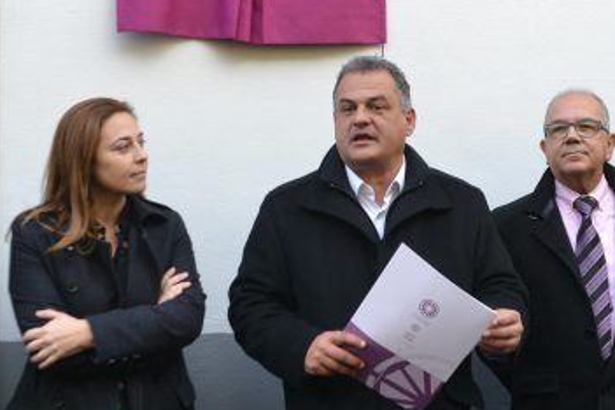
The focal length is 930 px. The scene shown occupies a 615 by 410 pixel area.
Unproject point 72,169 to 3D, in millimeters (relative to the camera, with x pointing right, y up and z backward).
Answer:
(-671, 105, -2682)

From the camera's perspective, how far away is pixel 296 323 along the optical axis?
2700mm

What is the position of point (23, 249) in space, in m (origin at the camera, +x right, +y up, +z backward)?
(-0.79, -0.12, -2.63)

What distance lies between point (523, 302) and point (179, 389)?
1050mm

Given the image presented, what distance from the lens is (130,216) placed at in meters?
2.81

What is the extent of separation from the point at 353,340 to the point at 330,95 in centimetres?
132

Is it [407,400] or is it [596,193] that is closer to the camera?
[407,400]

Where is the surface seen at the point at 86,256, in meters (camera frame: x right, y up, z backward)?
(-0.63, -0.14, -2.69)

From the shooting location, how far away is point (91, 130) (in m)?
2.67

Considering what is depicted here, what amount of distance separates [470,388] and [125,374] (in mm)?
1012

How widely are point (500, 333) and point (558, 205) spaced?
28.4 inches

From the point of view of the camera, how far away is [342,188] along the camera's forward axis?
2785mm

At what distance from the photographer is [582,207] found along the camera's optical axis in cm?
315

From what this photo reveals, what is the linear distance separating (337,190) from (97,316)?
0.77 meters

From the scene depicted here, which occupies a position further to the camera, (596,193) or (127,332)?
(596,193)

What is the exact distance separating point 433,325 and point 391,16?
5.15ft

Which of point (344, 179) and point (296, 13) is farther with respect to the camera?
point (296, 13)

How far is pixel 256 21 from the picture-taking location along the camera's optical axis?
3517 mm

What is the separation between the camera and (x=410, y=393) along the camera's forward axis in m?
2.64

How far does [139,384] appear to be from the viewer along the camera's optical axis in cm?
269

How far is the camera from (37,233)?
8.67 ft
